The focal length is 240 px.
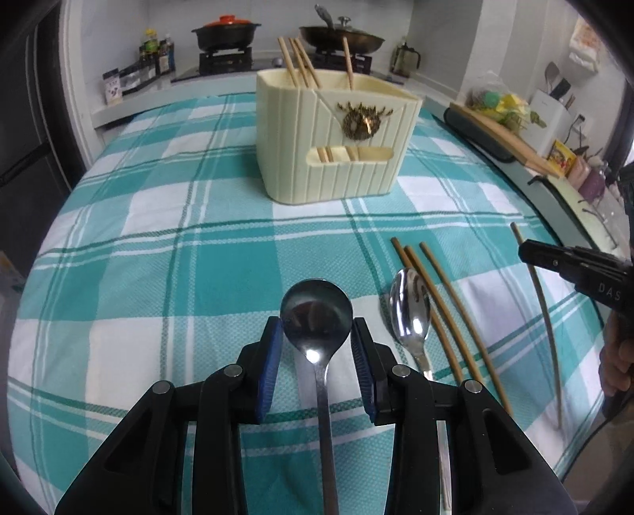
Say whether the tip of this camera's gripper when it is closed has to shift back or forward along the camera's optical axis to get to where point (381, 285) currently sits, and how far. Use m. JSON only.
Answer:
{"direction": "forward", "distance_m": 0.069}

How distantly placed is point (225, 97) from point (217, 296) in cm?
55.8

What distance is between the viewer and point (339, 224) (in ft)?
0.785

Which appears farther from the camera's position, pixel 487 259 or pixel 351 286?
pixel 487 259

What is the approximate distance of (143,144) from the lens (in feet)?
1.086

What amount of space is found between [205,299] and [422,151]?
16.76 inches

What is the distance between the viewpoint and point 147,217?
22.0 centimetres

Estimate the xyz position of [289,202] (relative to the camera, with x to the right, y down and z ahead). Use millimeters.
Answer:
(-27, -62, 247)

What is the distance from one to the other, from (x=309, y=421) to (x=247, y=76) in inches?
27.02

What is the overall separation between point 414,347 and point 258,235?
0.163 metres

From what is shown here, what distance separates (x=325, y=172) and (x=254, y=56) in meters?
1.034

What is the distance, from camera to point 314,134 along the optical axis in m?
0.190

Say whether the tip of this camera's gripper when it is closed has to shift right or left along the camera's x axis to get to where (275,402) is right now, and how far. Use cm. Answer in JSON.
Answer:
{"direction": "left", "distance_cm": 2.5}

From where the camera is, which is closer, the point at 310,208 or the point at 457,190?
the point at 310,208

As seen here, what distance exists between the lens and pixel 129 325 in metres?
0.148

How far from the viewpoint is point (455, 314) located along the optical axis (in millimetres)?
189

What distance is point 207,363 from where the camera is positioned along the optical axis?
145 millimetres

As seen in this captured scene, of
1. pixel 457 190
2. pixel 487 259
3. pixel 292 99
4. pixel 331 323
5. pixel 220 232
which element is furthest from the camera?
pixel 457 190

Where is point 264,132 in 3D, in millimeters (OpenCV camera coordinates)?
(-50, -128, 214)

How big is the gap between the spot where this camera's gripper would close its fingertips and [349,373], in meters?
0.051

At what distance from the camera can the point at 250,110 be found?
0.428 m

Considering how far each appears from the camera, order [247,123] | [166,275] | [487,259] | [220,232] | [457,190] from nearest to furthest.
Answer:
[166,275], [220,232], [487,259], [457,190], [247,123]

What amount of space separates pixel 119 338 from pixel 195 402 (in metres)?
0.142

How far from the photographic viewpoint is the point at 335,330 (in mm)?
109

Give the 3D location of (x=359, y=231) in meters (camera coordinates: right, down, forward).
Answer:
(0.043, -0.031, 0.237)

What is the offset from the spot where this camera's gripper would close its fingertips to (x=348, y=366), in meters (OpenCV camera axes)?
(0.023, 0.036, 0.025)

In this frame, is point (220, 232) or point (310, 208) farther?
point (310, 208)
